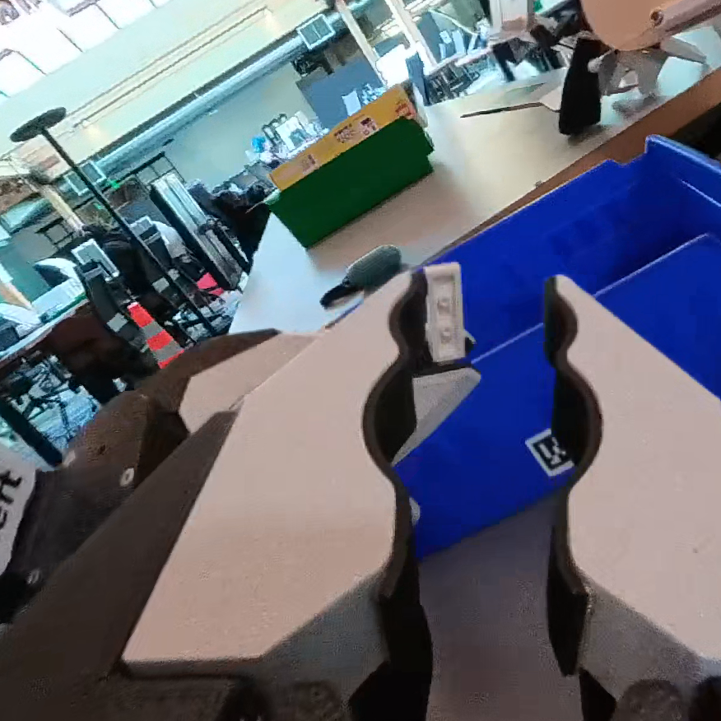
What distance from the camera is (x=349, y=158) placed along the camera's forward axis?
1.098 metres

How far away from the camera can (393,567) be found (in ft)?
0.242

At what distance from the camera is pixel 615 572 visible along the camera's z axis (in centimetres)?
6.8

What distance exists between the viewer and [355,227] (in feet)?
3.493

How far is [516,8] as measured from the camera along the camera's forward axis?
845mm

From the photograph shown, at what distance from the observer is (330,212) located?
1.142 meters

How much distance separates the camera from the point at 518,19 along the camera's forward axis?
830mm

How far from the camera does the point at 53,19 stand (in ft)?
17.488
